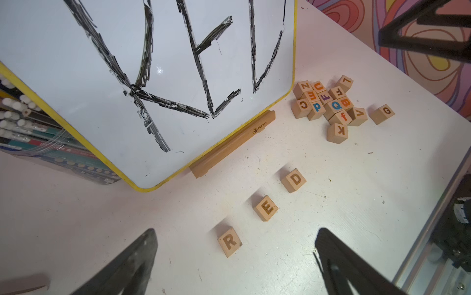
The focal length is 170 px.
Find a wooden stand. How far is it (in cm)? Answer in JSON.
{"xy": [200, 167], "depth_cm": 27.7}
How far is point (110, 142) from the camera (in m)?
0.19
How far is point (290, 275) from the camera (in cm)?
27.3
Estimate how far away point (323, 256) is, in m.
0.09
